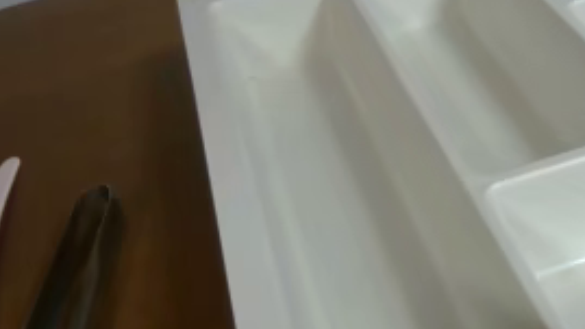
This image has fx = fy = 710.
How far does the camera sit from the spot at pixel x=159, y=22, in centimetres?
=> 50.8 cm
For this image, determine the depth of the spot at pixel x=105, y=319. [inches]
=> 12.1 in
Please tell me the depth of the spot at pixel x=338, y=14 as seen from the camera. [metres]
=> 0.394 m
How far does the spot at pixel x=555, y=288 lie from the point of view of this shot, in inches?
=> 10.4 in
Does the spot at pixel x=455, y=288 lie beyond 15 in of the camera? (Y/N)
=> N
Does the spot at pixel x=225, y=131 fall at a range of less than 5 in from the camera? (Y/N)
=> N
